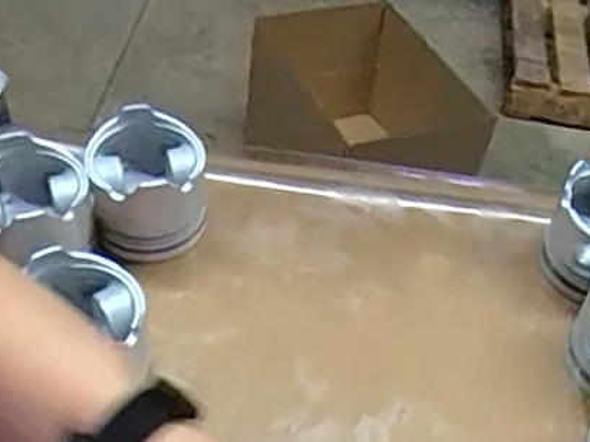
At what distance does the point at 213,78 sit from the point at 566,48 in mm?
974

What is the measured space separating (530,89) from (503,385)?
1.62m

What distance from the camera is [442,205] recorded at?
28.58 inches

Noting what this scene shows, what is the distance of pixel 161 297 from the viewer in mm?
647

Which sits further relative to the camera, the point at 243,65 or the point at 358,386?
the point at 243,65

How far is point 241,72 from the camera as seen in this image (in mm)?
2173

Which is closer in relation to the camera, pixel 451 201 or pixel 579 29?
pixel 451 201

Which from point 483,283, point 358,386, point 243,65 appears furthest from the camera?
point 243,65

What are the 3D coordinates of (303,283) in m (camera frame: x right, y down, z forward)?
(0.007, 0.050, 0.655)

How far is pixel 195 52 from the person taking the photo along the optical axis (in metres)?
2.28

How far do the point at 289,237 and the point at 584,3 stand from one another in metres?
1.93

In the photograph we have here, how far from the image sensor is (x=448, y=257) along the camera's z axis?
2.261 feet

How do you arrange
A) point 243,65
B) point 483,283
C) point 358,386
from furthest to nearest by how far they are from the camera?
point 243,65, point 483,283, point 358,386

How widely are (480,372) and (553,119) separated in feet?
5.38

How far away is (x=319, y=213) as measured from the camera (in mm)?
713

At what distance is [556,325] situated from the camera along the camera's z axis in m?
0.65

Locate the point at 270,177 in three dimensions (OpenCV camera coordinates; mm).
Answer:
(-22, -39, 729)

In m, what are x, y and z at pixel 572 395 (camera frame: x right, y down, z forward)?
(0.206, 0.129, 0.600)

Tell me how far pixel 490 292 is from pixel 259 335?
7.69 inches

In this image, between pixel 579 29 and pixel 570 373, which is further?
pixel 579 29

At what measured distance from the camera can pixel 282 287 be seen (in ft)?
2.13

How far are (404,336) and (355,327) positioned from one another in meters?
0.04

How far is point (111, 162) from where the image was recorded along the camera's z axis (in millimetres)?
650
